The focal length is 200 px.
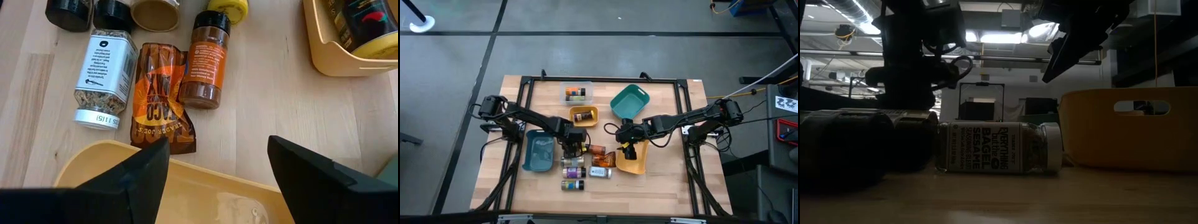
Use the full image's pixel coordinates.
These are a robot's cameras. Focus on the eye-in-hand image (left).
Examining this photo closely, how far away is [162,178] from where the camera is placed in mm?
91

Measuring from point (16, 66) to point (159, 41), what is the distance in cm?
18.8

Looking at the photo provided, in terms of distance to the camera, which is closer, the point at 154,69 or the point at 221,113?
the point at 154,69

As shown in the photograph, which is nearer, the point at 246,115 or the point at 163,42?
the point at 246,115

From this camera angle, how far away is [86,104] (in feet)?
0.676

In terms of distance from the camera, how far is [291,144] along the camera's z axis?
0.091m

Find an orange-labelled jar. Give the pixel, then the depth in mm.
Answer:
(204, 62), 211 mm

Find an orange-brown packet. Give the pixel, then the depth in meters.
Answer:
(160,100), 0.219 meters

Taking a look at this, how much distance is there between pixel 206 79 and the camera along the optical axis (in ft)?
0.682

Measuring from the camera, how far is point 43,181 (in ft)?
0.730

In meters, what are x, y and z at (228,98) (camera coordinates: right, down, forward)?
(0.035, -0.017, 0.245)

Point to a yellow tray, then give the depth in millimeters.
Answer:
(187, 173), 219 millimeters

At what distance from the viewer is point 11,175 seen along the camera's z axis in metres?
0.224

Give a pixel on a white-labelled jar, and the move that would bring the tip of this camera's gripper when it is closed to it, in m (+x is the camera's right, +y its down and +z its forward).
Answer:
(103,74), offset (-0.110, -0.057, 0.098)

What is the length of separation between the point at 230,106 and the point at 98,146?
14.8 cm

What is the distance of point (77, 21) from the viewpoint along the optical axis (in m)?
0.245

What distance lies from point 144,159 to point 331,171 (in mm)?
64

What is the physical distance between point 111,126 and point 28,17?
21.5 centimetres

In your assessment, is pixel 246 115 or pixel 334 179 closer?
pixel 334 179

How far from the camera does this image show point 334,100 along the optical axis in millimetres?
243

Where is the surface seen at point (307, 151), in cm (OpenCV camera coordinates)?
(4.5, 1.6, 8.3)
